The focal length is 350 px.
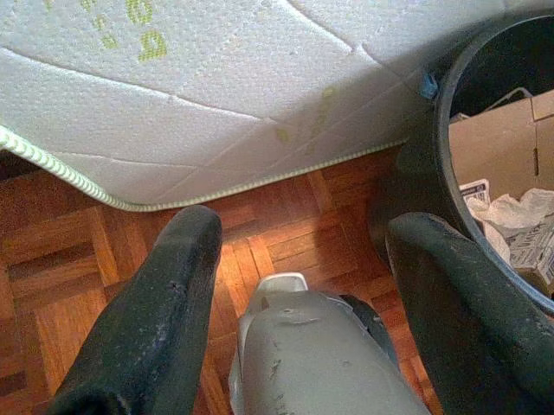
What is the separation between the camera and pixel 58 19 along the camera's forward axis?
0.175 m

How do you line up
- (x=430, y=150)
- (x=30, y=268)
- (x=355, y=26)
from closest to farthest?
(x=355, y=26) → (x=430, y=150) → (x=30, y=268)

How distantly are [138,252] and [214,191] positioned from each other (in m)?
0.146

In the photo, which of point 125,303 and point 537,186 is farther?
point 537,186

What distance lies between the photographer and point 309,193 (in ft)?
1.859

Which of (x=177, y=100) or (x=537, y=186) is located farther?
(x=537, y=186)

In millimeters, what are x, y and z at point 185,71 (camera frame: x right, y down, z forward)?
(-63, -93, 240)

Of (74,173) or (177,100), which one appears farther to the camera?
(74,173)

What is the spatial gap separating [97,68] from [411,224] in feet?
0.687

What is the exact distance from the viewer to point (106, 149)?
0.303m

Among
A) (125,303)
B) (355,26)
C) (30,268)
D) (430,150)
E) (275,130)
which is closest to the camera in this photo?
(125,303)

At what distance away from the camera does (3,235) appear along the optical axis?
517 millimetres

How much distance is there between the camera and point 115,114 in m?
0.260

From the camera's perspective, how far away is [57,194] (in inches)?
21.08

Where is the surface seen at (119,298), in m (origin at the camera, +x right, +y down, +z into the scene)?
(-0.029, 0.017, 0.064)

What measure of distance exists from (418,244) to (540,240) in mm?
430

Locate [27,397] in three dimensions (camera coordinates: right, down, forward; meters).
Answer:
(-0.340, 0.262, 0.472)

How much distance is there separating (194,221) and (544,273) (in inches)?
17.60

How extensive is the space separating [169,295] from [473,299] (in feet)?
0.183

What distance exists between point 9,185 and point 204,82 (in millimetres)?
457

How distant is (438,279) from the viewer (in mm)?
73

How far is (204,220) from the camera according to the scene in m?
0.092

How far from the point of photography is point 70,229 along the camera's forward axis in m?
0.525
